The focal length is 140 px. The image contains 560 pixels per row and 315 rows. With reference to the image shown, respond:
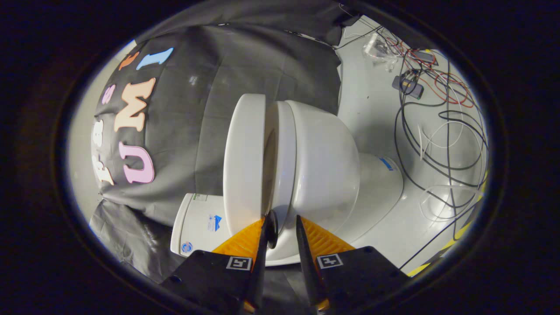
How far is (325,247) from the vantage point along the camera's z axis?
0.277 feet

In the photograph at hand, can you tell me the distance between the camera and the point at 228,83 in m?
0.565

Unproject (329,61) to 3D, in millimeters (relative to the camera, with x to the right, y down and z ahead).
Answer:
(261, -673, 590)

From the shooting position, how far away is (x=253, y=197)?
0.427 ft

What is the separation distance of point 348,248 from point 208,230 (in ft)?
1.583

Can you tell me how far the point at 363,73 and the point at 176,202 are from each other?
1.295m

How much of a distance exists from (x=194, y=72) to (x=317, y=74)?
65.6 cm

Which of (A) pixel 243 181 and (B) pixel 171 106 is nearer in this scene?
(A) pixel 243 181

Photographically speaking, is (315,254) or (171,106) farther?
(171,106)

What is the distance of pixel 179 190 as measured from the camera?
2.185 feet

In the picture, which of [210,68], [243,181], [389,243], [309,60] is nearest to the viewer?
[243,181]

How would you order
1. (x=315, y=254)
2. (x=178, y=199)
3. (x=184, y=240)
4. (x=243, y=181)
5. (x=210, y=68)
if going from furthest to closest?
(x=178, y=199), (x=210, y=68), (x=184, y=240), (x=243, y=181), (x=315, y=254)

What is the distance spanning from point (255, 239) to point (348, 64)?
2.995ft

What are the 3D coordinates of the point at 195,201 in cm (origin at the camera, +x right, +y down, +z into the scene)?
(-36.2, 18.1, 48.6)

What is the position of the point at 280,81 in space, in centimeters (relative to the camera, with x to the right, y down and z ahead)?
(-1.8, -46.5, 60.4)

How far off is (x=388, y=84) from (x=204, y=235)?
0.896 metres

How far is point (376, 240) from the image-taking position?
291mm

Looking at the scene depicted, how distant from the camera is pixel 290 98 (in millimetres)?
641

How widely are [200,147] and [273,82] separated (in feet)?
1.722

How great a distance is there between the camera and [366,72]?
431 mm

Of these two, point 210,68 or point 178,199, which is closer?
point 210,68

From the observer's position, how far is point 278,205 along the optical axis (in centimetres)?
13.7

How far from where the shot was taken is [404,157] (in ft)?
1.008
